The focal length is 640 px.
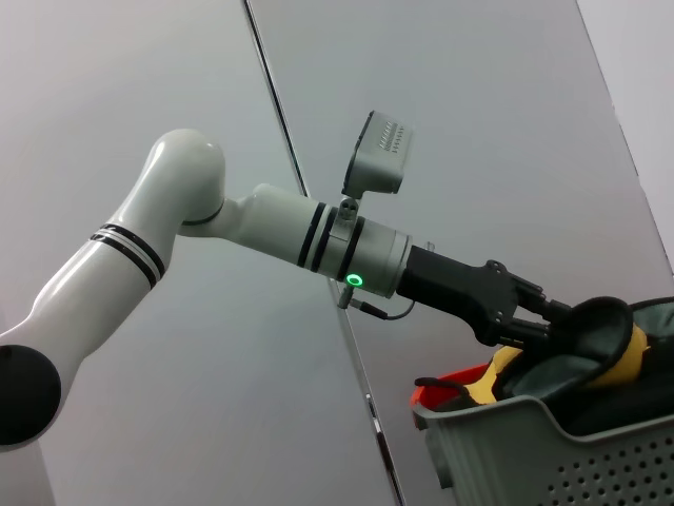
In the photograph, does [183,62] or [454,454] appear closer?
[454,454]

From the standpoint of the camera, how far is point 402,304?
0.756 metres

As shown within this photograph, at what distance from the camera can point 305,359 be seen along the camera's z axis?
740 millimetres

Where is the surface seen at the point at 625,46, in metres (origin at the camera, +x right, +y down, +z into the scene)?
(0.338, -0.250, 0.775)

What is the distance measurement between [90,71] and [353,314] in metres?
0.441

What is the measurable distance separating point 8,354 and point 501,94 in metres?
0.640

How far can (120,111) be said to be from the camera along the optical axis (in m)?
0.786

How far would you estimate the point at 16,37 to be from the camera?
0.801m

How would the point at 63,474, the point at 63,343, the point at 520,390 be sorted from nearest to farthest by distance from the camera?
the point at 63,343 → the point at 520,390 → the point at 63,474

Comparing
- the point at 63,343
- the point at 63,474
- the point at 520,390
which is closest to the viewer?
the point at 63,343

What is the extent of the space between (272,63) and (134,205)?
1.314 ft

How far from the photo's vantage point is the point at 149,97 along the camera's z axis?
78.9 centimetres

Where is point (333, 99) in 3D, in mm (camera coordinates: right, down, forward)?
(-14, -194, 797)

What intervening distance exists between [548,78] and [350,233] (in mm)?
439

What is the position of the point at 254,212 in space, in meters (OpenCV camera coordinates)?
(-0.074, -0.035, 0.522)

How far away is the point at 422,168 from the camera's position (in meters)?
0.792

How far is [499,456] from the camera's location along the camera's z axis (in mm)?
444

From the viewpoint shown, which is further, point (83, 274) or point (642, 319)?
point (642, 319)

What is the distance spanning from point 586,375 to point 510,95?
457 mm

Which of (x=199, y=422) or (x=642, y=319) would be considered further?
(x=199, y=422)

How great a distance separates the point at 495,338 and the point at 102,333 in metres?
0.303

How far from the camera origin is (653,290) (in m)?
0.810

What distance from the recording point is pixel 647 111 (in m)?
0.776
